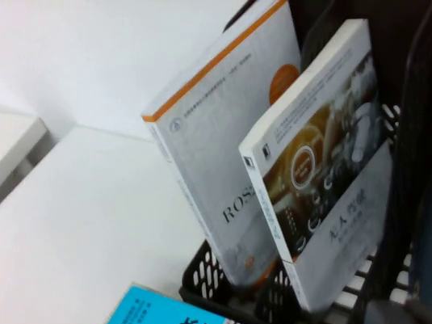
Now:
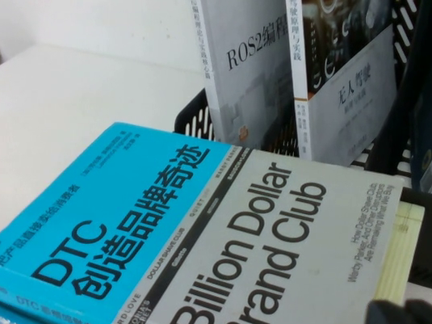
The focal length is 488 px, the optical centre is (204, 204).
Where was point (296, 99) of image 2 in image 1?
[284, 261]
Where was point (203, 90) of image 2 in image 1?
[205, 241]
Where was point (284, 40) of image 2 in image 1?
hidden
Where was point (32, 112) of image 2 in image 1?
[76, 215]
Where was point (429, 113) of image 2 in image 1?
[422, 232]
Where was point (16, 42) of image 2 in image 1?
[59, 122]
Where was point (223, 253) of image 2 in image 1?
out of view
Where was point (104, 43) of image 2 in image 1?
[134, 128]
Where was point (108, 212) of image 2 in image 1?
out of view
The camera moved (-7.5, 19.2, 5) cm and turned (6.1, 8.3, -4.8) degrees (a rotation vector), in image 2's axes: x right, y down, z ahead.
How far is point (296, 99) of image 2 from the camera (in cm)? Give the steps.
Match in image 1: (284, 261)
Lens distortion: small
Without the rotation = (284, 261) rotated by (-6.1, -8.3, 4.8) degrees = (206, 317)
Parallax in y = 317 - 99 = 218 px
Pixels from centre = 317 - 204 = 113 px
Depth = (focal length × move down - pixels from centre × move ahead) / parallax = (488 × 19.2 - 113 × 5) / 218 = (9369.6 - 565) / 218 = 8804.6 / 218 = 40.4 cm
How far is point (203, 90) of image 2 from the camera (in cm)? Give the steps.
Match in image 1: (205, 241)
Lens distortion: small
Without the rotation = (205, 241) rotated by (-6.1, -8.3, 4.8) degrees = (128, 292)
Parallax in y = 292 - 90 = 202 px
Pixels from centre = 292 - 204 = 88 px
Depth = (focal length × move down - pixels from centre × move ahead) / parallax = (488 × 19.2 - 88 × 5) / 202 = (9369.6 - 440) / 202 = 8929.6 / 202 = 44.2 cm
